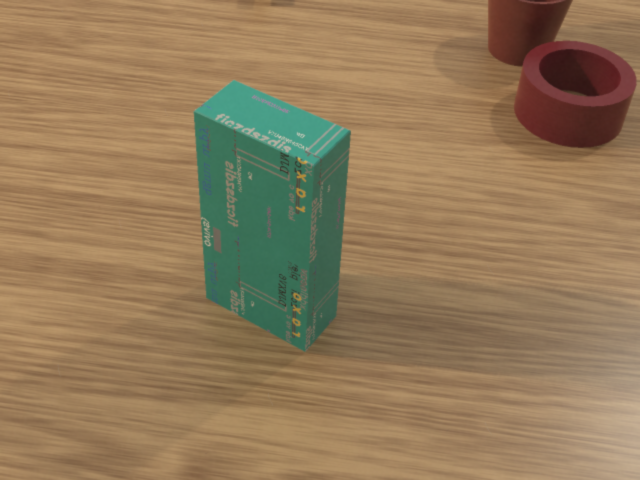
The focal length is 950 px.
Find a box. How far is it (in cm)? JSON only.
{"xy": [271, 210], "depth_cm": 62.3}
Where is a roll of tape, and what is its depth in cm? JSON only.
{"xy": [578, 76], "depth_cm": 93.5}
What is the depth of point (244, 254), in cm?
67.1
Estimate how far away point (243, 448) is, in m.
0.642
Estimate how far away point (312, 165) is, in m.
0.574
